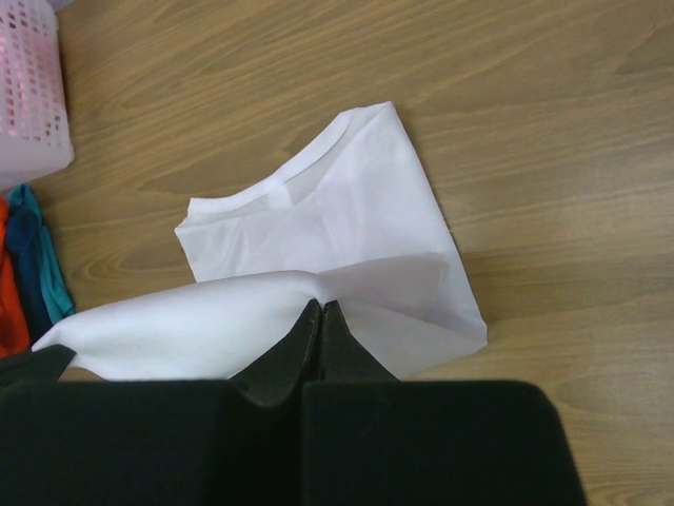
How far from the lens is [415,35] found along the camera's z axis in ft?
0.994

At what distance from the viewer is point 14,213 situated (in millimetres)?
479

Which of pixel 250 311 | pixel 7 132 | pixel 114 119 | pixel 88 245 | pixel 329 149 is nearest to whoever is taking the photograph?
pixel 250 311

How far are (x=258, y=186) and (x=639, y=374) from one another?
313 mm

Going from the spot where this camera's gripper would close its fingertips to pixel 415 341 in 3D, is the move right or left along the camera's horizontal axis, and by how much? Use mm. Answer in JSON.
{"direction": "right", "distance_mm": 44}

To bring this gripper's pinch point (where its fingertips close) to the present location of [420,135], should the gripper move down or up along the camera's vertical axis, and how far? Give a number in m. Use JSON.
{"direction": "up", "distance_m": 0.108}

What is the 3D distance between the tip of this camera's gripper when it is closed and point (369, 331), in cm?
3.7

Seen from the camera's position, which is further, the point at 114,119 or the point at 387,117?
the point at 114,119

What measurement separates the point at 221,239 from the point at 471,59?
0.845 feet

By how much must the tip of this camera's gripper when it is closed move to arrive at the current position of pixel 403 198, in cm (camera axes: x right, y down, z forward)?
(5.2, -6.1, 15.1)

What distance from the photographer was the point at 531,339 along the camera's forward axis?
28.0 centimetres

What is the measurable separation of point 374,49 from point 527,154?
0.463ft

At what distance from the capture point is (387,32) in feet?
1.025

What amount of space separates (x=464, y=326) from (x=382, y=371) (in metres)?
0.221

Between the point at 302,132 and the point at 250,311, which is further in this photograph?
the point at 302,132

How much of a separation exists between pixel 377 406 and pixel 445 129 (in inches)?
11.54

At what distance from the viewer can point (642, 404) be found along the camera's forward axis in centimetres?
25.4

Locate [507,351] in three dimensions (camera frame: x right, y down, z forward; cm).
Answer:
(11.7, 6.7, 28.8)

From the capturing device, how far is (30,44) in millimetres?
438

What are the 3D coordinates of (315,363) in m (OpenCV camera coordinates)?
(-0.006, 0.025, 0.094)

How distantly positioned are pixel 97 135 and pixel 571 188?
47.7 centimetres

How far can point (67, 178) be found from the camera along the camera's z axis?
49.2 cm

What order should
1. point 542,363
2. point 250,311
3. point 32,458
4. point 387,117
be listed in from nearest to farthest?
1. point 32,458
2. point 250,311
3. point 542,363
4. point 387,117

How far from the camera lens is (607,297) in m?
0.260

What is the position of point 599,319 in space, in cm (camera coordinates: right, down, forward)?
(16.6, 4.1, 26.2)

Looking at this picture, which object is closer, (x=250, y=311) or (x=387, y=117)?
(x=250, y=311)

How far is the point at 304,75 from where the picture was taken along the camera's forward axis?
345mm
